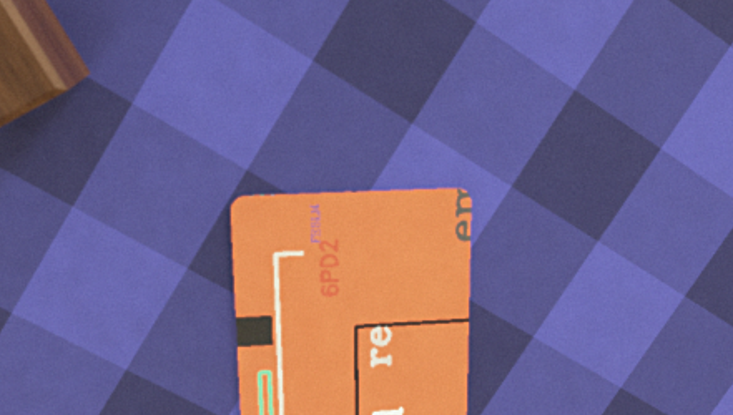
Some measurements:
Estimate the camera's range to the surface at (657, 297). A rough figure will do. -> Roughly 0.24 m.
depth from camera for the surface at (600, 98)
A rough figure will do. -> That's 0.22 m.
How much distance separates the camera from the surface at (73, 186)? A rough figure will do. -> Around 0.21 m.
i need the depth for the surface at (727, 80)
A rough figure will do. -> 0.23 m, roughly.
